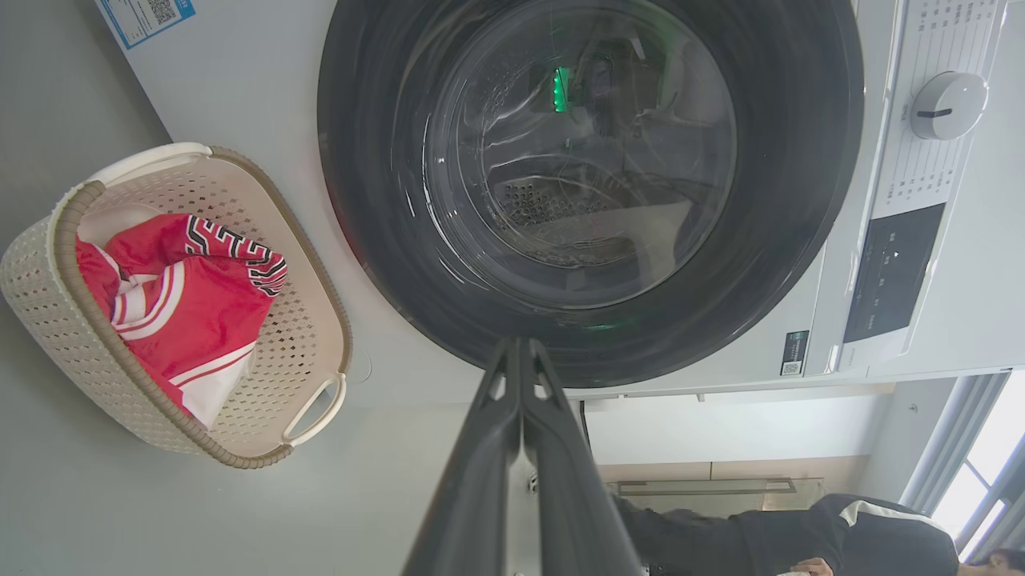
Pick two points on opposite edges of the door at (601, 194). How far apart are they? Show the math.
Real size ≈ 41.9 cm
Edges: (330, 194), (845, 194)
Size in pixels = 845 - 330 = 515 px
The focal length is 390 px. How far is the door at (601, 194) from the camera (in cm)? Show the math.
Distance from the camera = focal length · real size / size in pixels = 390 · 41.9 / 515 = 31.7 cm
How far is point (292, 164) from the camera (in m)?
0.36
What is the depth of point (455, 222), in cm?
38.9
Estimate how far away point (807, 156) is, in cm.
28.6
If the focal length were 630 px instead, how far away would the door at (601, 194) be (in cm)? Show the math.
Distance from the camera = focal length · real size / size in pixels = 630 · 41.9 / 515 = 51.3 cm
